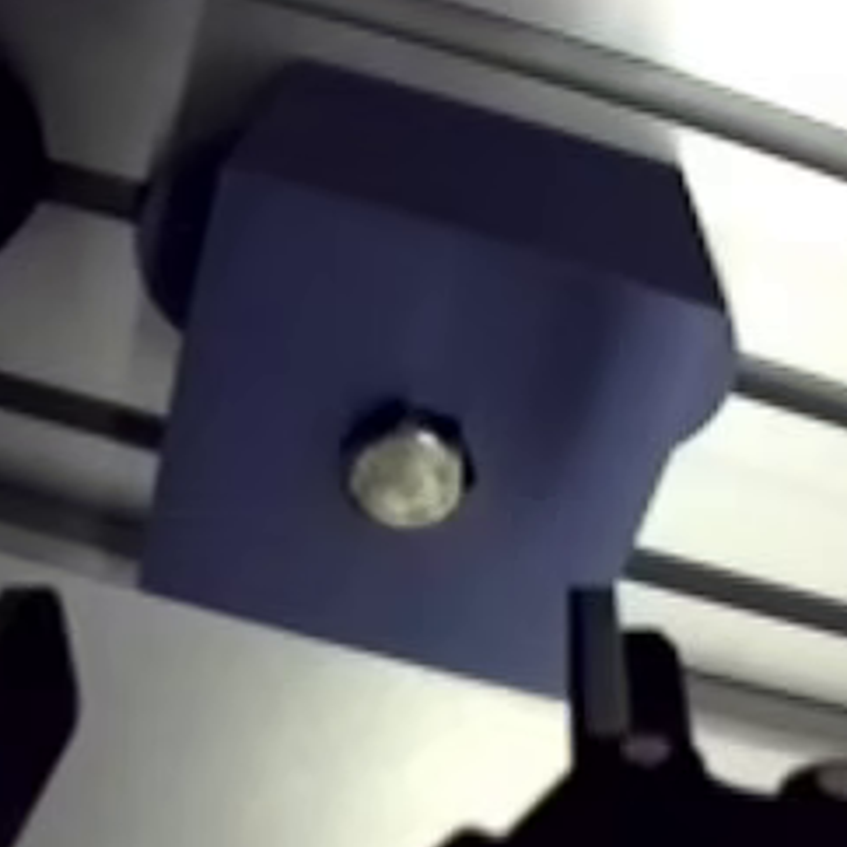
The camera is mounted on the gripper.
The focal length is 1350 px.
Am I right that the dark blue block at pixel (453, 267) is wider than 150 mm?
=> No.
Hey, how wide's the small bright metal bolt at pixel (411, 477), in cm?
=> 1.8 cm.
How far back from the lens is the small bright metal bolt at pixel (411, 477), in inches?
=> 7.9 in.
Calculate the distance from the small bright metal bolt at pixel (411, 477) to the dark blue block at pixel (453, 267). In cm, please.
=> 3.3 cm.
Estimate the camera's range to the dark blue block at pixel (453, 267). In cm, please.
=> 18.8 cm.
